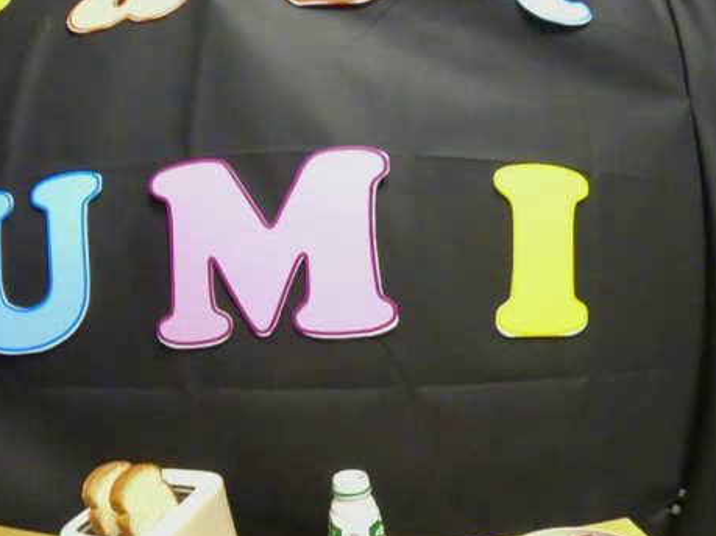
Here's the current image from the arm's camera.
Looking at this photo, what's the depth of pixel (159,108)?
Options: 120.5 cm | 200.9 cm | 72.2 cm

72.2 cm

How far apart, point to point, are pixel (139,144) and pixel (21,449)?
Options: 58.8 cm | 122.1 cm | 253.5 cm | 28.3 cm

58.8 cm

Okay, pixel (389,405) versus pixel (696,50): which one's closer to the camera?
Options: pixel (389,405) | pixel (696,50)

pixel (389,405)

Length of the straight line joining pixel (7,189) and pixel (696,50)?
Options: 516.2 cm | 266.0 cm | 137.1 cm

137.1 cm

